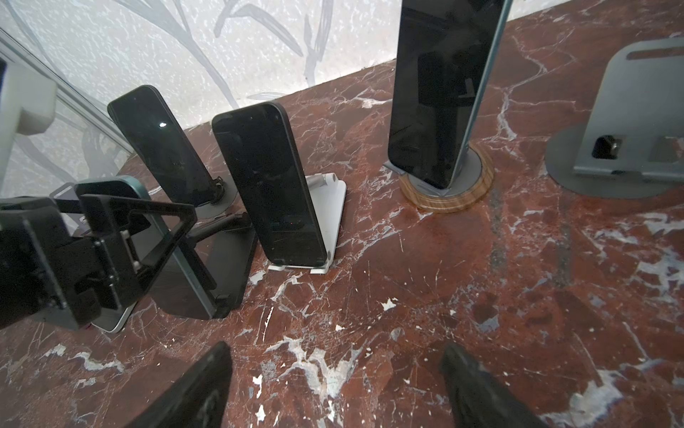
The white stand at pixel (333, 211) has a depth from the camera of 11.2 in.
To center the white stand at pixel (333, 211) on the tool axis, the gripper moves 0.1 in right and 1.4 in down.
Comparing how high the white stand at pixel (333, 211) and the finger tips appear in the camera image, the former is higher.
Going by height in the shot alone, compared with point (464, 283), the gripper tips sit lower.
